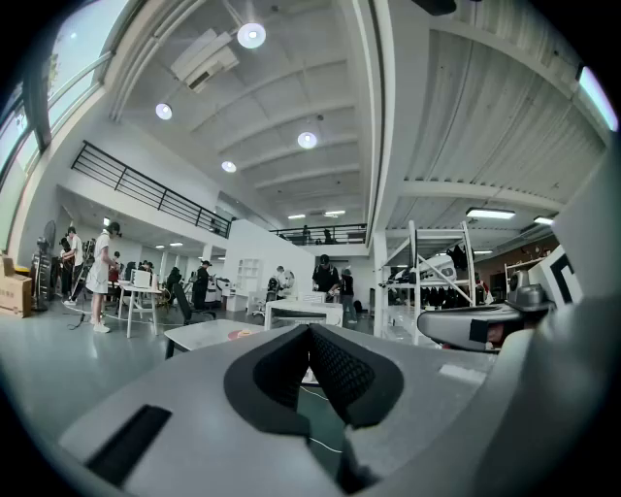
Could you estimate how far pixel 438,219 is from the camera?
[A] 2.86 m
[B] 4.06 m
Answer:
A
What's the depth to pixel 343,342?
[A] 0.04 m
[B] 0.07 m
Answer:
B
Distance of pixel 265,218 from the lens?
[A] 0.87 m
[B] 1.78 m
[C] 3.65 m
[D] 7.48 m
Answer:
D
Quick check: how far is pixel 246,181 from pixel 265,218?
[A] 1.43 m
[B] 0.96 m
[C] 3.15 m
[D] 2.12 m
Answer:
D
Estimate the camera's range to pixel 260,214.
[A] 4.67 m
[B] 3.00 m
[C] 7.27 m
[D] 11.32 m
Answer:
C
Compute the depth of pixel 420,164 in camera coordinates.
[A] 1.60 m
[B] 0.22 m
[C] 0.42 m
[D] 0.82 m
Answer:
A
